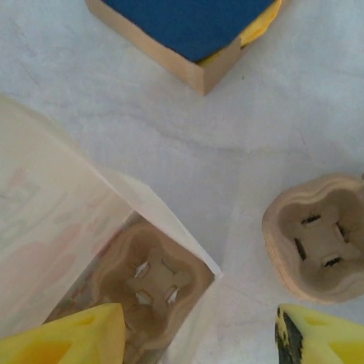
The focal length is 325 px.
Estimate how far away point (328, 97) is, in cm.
40.0
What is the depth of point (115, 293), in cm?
32.4
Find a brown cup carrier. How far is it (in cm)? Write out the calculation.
Location: (144, 283)
Opposite edges: (93, 280), (174, 335)
Size in the image = sqrt((174 - 93)^2 + (335 - 280)^2) = 98 px
Real size: about 9.5 cm
Depth = focal length * real size / size in the image = 325 * 9.5 / 98 = 31.5 cm
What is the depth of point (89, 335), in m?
0.071
